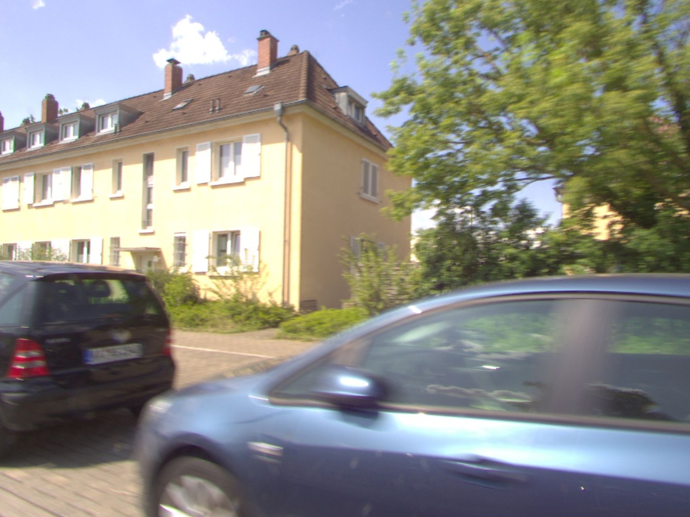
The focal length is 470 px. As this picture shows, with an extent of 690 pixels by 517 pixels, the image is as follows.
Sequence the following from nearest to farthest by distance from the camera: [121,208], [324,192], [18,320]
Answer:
[18,320]
[324,192]
[121,208]

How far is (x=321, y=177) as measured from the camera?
15.0 metres

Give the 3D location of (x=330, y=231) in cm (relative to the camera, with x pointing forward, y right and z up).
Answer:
(1549, -46, 85)

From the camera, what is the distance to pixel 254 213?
585 inches

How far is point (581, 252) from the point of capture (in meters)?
9.51

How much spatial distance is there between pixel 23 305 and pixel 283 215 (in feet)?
35.0

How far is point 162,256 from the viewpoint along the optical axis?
16.9 metres

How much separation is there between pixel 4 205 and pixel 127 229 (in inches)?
358

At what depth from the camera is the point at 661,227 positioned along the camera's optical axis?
958 cm

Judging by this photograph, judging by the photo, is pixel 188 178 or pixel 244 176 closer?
pixel 244 176

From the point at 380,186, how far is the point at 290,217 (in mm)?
5676

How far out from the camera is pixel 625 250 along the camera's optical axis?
9.10 metres

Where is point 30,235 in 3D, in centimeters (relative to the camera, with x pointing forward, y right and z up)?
(2114, -1389, 98)

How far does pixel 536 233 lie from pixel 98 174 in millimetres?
16678

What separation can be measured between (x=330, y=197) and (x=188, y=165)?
5.14m

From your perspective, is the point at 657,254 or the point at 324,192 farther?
the point at 324,192

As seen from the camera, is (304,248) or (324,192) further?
(324,192)

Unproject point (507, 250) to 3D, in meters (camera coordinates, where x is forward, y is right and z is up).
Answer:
(10.31, 3.62, 0.18)

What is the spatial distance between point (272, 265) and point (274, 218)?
1.40 metres

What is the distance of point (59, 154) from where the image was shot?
19.9 m

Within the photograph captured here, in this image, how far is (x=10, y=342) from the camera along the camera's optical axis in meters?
3.69

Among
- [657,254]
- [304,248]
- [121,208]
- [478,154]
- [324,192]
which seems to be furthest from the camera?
[121,208]

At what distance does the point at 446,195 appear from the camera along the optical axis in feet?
40.6
